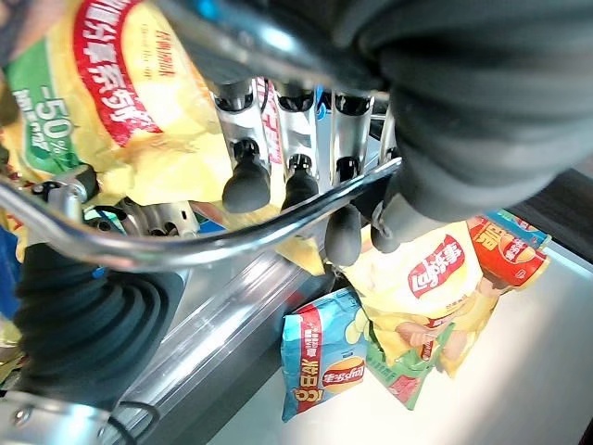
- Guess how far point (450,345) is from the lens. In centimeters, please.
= 47.3
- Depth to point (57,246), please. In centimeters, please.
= 8.2
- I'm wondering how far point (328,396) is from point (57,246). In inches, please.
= 16.5
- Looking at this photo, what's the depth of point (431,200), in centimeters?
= 7.7
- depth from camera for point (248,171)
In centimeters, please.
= 13.2
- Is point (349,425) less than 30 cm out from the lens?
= no
